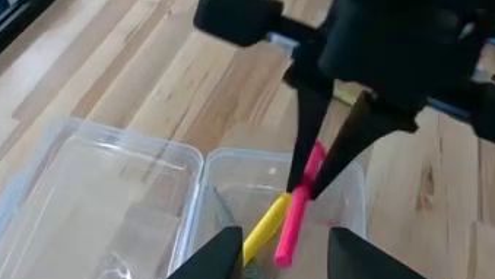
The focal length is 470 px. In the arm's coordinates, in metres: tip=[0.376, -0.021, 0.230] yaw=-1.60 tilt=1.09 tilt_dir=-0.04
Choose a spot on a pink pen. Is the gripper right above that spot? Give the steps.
Pink pen: pixel (301, 193)
Where the gripper would land: below the image
Error right in the image ≈ 0.024 m
Error up in the image ≈ 0.131 m
Image right, in the arm's axes = (cos(yaw), sin(yaw)) = (cos(-1.60), sin(-1.60)) = (-0.029, -1.000)
Image up, in the arm's axes = (-sin(yaw), cos(yaw)) = (1.000, -0.029)
Move = error right × image right + error up × image up = 0.024 × (-0.029, -1.000) + 0.131 × (1.000, -0.029) = (0.130, -0.028) m
New position = tip + move = (0.376, -0.021) + (0.130, -0.028) = (0.506, -0.049) m
Length of the move = √(0.130² + (-0.028)²) = 0.133 m
Lined up (within 0.02 m)? 0.133 ≥ 0.02, so no
